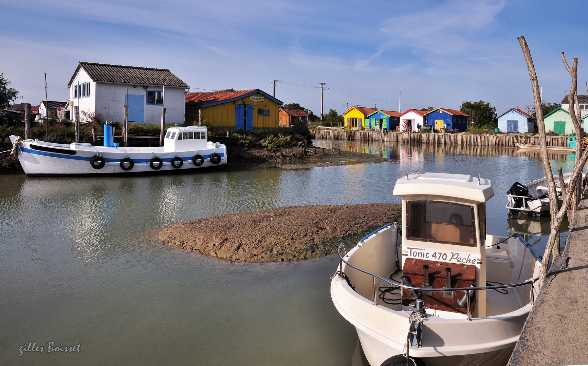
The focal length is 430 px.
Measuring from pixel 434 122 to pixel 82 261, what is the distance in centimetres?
5665

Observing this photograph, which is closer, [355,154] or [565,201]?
[565,201]

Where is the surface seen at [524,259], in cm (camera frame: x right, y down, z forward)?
(369, 123, 685)

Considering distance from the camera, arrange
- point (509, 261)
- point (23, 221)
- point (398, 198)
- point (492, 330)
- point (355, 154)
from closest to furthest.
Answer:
point (492, 330)
point (509, 261)
point (23, 221)
point (398, 198)
point (355, 154)

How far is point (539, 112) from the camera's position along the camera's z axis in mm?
5734

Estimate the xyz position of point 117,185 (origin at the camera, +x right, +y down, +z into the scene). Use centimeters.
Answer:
(-797, 11, 1923)

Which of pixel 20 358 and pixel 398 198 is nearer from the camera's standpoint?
pixel 20 358

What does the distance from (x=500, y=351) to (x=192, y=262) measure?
6.23 meters

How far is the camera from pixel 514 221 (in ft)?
44.2

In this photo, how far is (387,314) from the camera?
461 centimetres

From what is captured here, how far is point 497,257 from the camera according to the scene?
287 inches

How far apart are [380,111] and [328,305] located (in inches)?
2372

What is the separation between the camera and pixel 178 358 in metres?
5.62

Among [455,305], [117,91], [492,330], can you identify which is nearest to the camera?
[492,330]

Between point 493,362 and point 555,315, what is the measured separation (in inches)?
35.7

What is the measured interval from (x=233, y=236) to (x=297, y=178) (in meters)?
12.5

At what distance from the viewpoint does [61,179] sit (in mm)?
20562

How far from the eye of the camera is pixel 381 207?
12.9 metres

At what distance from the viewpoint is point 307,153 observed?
3269cm

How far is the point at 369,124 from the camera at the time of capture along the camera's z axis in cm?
6562

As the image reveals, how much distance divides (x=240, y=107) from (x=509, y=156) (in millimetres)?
23101

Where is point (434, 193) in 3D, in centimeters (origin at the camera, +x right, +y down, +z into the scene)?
(174, 13, 529)

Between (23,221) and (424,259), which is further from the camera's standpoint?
(23,221)
